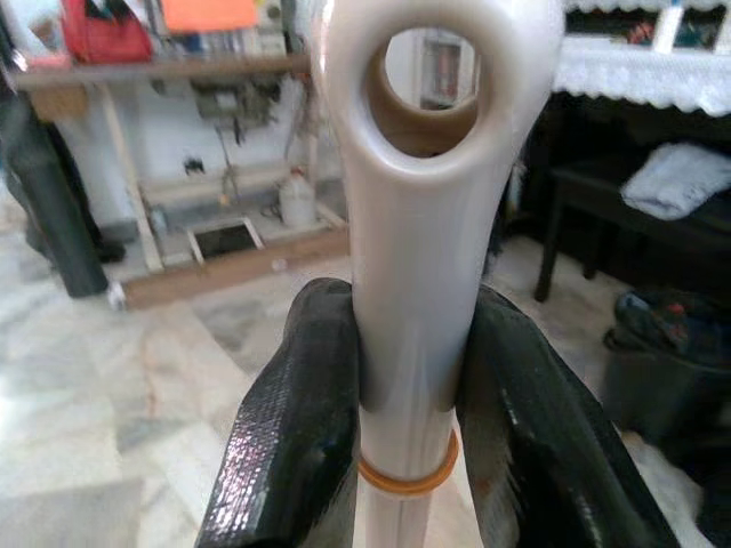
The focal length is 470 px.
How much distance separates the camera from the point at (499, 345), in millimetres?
73 millimetres

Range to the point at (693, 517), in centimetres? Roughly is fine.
86 centimetres

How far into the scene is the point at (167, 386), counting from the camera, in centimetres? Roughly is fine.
115 centimetres

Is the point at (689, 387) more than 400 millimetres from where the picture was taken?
yes

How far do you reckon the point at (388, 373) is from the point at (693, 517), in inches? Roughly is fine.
42 inches

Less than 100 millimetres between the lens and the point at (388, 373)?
yes

